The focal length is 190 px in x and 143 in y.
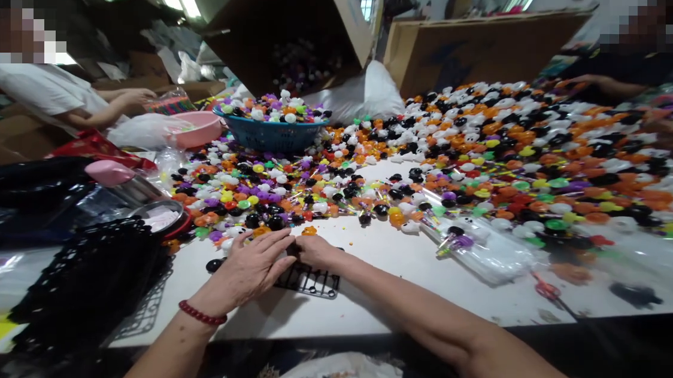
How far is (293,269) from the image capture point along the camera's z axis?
39.6 cm

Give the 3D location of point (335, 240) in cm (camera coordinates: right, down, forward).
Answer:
(-0.4, 16.7, 46.0)

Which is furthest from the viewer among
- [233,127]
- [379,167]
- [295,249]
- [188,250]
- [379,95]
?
[379,95]

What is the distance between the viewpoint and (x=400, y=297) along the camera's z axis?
27.9 centimetres

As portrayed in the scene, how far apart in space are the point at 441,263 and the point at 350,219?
232mm

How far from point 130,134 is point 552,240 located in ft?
4.222

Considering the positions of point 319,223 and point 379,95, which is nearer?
point 319,223

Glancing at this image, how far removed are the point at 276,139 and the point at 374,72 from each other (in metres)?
0.616

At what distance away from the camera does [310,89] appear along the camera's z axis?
96.4 centimetres

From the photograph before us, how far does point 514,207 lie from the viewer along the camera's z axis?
0.496 metres

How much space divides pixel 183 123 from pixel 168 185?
0.385m

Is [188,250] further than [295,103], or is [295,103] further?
[295,103]

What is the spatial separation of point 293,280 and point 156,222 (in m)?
0.418

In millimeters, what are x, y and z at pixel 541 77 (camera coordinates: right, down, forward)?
(1831, -1335, 1934)

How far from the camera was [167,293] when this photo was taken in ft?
1.135

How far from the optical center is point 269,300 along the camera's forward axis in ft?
1.119

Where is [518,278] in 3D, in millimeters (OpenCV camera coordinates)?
(353, 233, 397)

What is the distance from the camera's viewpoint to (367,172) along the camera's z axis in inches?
26.50

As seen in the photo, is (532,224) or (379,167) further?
(379,167)

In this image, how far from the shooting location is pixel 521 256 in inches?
16.44

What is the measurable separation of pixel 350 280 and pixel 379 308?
67 millimetres

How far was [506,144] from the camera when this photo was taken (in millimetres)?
611

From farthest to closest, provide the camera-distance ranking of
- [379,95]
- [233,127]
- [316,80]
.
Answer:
1. [316,80]
2. [379,95]
3. [233,127]
